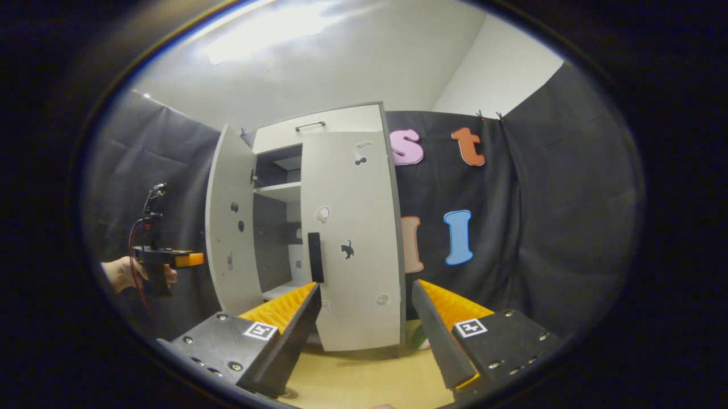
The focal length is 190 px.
depth of pixel column 274, row 255
Tell me briefly.
Answer: 0.679 m.
Q: distance between pixel column 401, row 157 and pixel column 238, row 178? Tell me briefly.
Answer: My estimate is 0.756 m.
In this image, which is closer: pixel column 347, row 172 or pixel column 409, row 119? Tell me briefly.
Answer: Going with pixel column 347, row 172.
Pick the nearer of pixel column 401, row 157 and pixel column 238, row 178. Tell me briefly.
Answer: Pixel column 238, row 178 is closer to the camera.
How much distance separates the camera from pixel column 455, row 259? Tell me briefly.
Answer: Roughly 0.834 m.
Estimate the camera's range to pixel column 472, row 233. Tell me briefly.
Answer: About 0.834 m.
Length of the straight line joining pixel column 455, row 259 and pixel column 472, row 233? Tell me briefly.
Answer: My estimate is 0.182 m.
